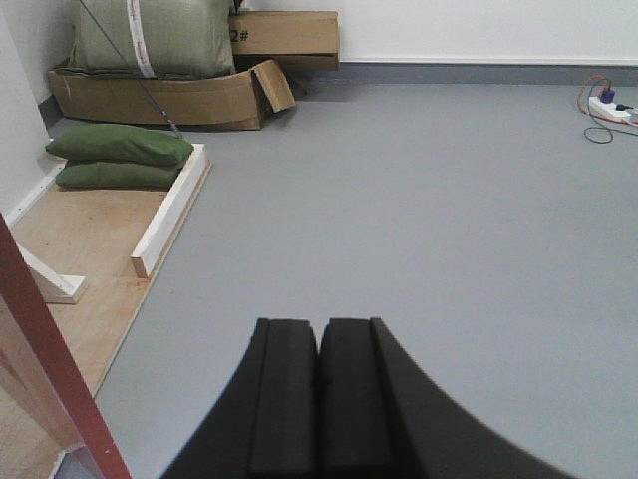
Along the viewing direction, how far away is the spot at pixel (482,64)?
Approx. 2.51 m.

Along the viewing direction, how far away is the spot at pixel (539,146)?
Approx. 2.05 m.

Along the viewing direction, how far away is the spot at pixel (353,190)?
Approx. 1.81 m.

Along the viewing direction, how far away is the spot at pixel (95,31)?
Approx. 1.95 m.

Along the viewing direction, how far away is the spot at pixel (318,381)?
Approx. 0.11 m.

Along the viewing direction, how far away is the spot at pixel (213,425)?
Approx. 0.10 m.

